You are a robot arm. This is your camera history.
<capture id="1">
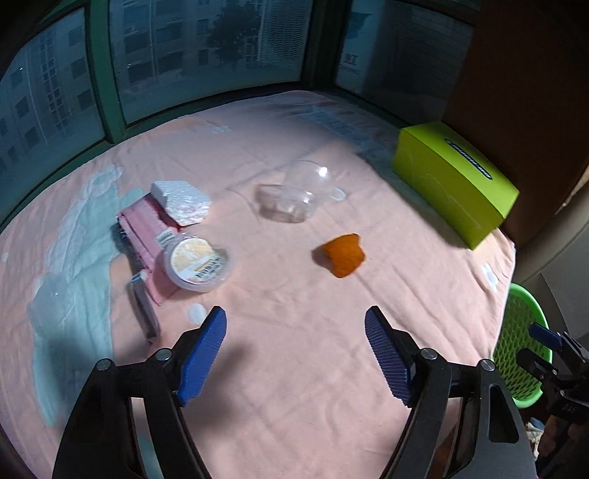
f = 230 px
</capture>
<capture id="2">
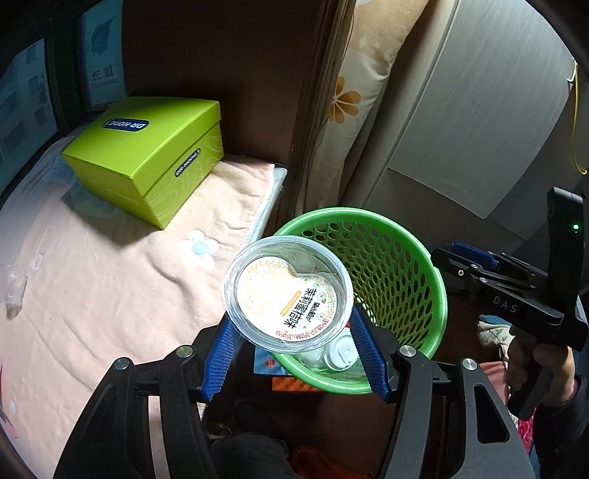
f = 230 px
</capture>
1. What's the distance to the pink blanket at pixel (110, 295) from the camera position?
It's about 0.170 m away.
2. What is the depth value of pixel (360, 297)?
Roughly 0.482 m from the viewpoint.
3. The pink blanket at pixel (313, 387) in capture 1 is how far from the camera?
It's 0.167 m away.
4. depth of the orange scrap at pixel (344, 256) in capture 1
It's roughly 0.227 m from the lens.
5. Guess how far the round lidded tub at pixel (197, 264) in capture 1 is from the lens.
Around 0.197 m.
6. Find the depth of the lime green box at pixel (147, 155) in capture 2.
I'd say 0.158 m.
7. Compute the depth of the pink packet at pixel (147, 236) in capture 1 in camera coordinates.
Estimated at 0.204 m.
